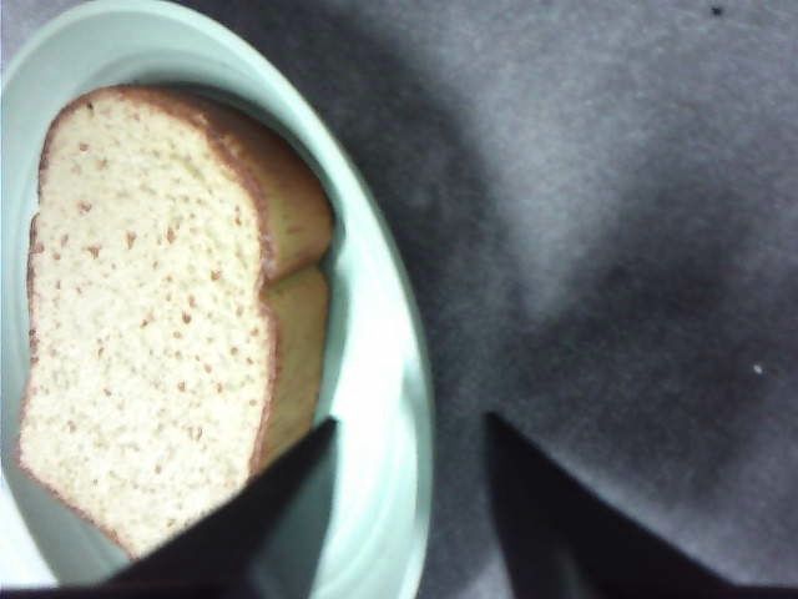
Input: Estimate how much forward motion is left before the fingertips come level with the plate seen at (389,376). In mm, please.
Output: Close to 14 millimeters.
